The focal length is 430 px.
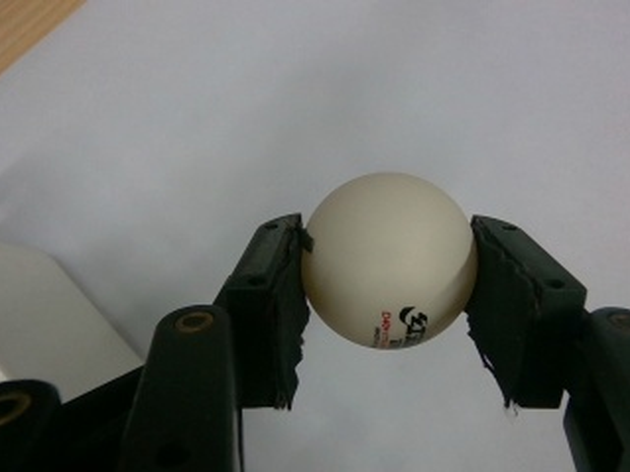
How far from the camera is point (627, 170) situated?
22.1 cm

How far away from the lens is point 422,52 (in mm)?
243

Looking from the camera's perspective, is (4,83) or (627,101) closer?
(627,101)

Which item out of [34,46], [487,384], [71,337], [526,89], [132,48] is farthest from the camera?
[34,46]

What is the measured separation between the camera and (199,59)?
257mm

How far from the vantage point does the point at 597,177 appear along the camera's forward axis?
0.22 meters

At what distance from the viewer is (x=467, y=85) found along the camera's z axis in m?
0.24

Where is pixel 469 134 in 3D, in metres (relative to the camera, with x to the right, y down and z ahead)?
(0.087, -0.057, 0.233)

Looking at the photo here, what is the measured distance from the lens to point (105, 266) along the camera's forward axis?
24.2cm

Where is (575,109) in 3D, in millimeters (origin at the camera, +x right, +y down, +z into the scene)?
(147, -72, 229)

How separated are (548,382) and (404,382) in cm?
16.2

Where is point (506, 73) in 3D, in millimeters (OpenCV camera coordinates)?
(110, -93, 236)

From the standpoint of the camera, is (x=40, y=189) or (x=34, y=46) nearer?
(x=40, y=189)

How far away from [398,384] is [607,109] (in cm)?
19.2

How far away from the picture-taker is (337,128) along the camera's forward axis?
0.24 meters

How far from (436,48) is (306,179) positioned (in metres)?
0.11

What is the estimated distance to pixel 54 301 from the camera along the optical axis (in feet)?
0.66

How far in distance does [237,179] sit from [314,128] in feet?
0.17

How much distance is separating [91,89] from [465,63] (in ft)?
0.72

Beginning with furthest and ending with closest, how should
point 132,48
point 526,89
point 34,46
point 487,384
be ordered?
point 34,46 → point 132,48 → point 526,89 → point 487,384

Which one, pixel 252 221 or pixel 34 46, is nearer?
pixel 252 221

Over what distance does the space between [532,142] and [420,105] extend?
66 millimetres

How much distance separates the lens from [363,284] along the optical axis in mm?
76
